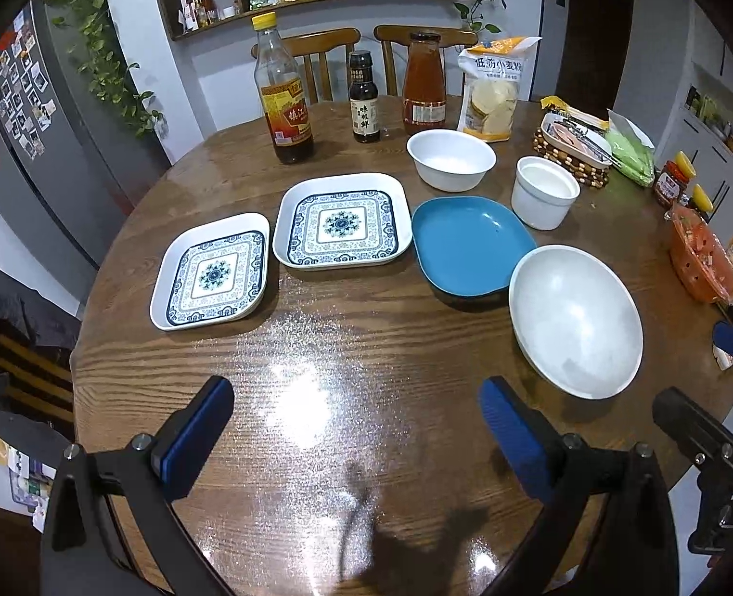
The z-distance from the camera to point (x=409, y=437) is twenty-one centimetres.
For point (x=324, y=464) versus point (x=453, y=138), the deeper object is point (x=453, y=138).
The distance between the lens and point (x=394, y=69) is ninety-five centimetres.
